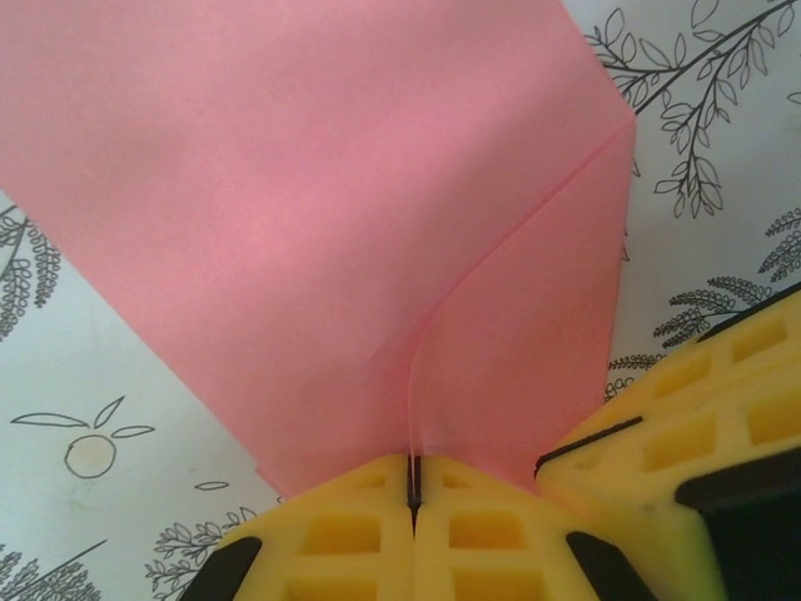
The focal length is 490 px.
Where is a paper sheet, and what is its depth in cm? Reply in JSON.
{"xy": [693, 269], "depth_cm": 10.0}
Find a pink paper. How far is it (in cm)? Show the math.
Location: (279, 180)
Endpoints: (59, 246), (620, 246)
Size in pixels = 620 - 59 = 561 px
Actual size ≈ 10.2 cm
Depth = focal length · actual size / size in pixels = 490 · 10.2 / 561 = 8.9 cm
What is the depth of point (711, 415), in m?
0.060
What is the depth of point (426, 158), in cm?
8.9
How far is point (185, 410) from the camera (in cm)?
8.7
